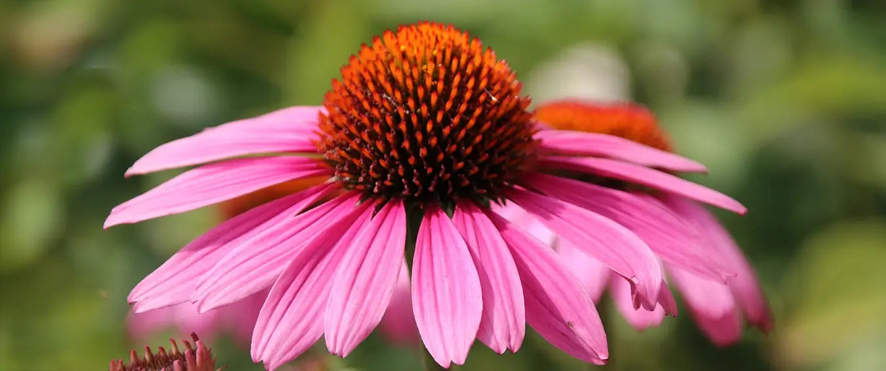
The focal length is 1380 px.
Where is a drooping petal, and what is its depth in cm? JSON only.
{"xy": [212, 186], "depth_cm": 21.3}
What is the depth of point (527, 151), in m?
0.234
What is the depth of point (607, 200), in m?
0.221
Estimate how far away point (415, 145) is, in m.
0.223
